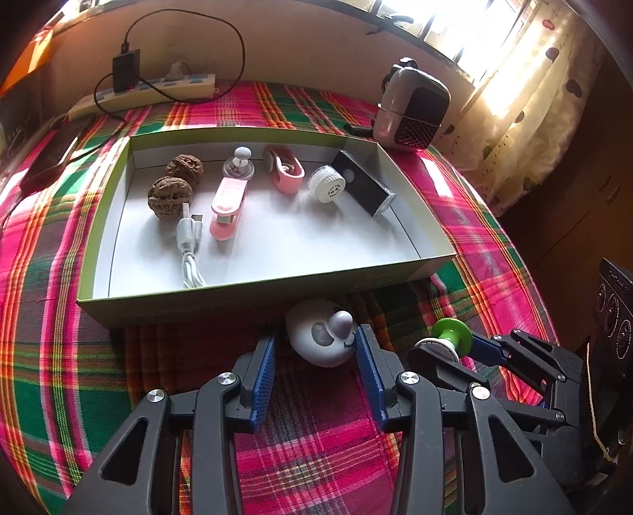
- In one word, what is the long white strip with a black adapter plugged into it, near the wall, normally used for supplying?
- Electricity
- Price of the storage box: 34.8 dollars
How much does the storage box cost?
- The storage box costs 34.8 dollars.
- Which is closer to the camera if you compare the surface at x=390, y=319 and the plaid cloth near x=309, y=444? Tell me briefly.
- the plaid cloth near x=309, y=444
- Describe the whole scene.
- A colourful plaid cloth covers a table with a shallow open box on it, holding several small items. Black robotic grippers reach in from the bottom and right of the picture. A power strip sits near the wall, and light comes through a window beside a spotted curtain.
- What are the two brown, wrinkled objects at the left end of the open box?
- They are two walnuts.
